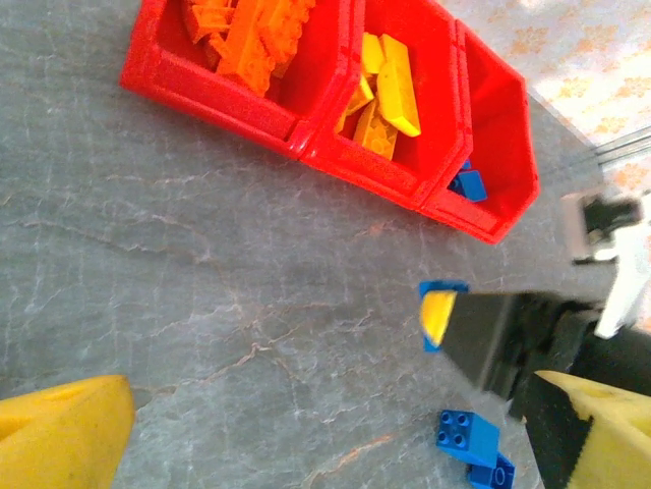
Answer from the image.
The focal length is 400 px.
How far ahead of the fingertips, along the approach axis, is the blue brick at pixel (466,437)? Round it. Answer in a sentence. Projected onto the approach axis, the distance from the fingertips to the blue brick at pixel (466,437) comes to 15 cm.
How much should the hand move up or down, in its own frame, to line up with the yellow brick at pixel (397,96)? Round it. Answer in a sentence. Relative to where the jaws point in the wrist view, the yellow brick at pixel (397,96) is 4 cm up.
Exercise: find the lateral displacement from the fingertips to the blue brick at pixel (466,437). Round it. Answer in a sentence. Compared with the fingertips, the blue brick at pixel (466,437) sits off to the side by 11 cm right.
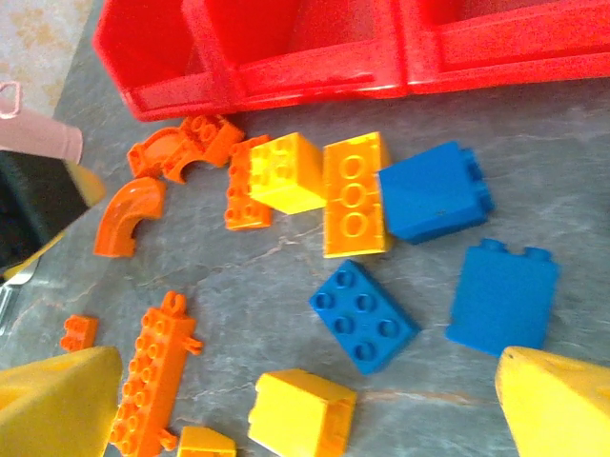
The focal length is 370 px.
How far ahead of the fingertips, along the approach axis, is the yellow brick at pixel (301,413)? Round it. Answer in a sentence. Projected onto the approach axis, the distance from the fingertips to the yellow brick at pixel (301,413) comes to 5 cm.
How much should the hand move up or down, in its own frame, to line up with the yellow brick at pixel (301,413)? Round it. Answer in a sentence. Relative to where the jaws point in the wrist view, the yellow brick at pixel (301,413) is 8 cm down.
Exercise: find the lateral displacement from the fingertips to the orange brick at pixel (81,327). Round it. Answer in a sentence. Compared with the fingertips, the orange brick at pixel (81,327) sits off to the side by 20 cm left.
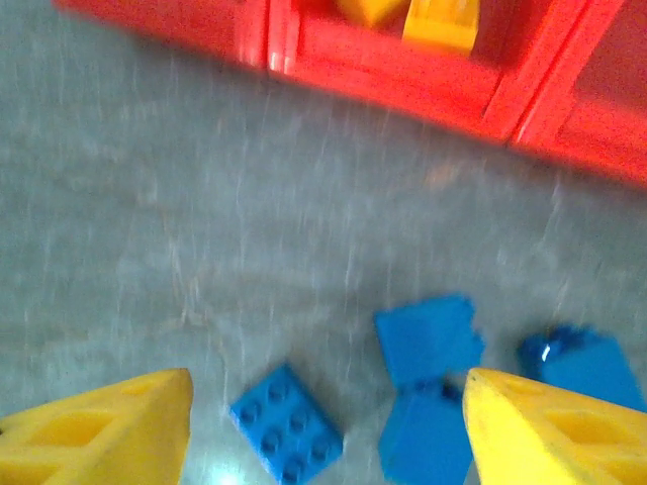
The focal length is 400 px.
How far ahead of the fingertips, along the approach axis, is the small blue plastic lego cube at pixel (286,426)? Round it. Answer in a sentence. Projected onto the approach axis, the distance from the fingertips to the small blue plastic lego cube at pixel (286,426) comes to 5 cm.
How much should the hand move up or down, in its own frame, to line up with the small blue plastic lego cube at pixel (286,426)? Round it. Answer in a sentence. Relative to where the jaws point in the wrist view, the small blue plastic lego cube at pixel (286,426) is 8 cm down.
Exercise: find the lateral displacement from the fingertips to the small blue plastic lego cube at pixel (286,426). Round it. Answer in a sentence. Compared with the fingertips, the small blue plastic lego cube at pixel (286,426) sits off to the side by 2 cm left.
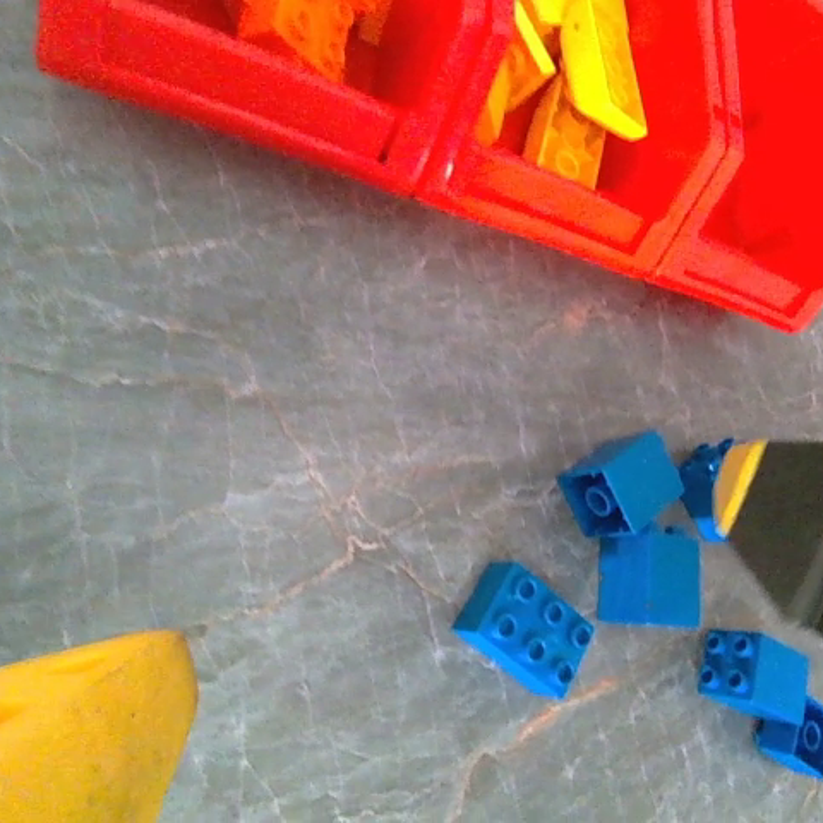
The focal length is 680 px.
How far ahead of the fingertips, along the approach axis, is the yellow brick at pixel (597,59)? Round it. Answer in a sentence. Projected onto the approach axis, the distance from the fingertips to the yellow brick at pixel (597,59) comes to 27 cm.
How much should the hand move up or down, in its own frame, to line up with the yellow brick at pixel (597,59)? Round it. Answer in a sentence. Relative to where the jaws point in the wrist view, the yellow brick at pixel (597,59) is 8 cm up.
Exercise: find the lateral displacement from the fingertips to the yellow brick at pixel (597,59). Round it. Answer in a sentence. Compared with the fingertips, the yellow brick at pixel (597,59) sits off to the side by 3 cm right.
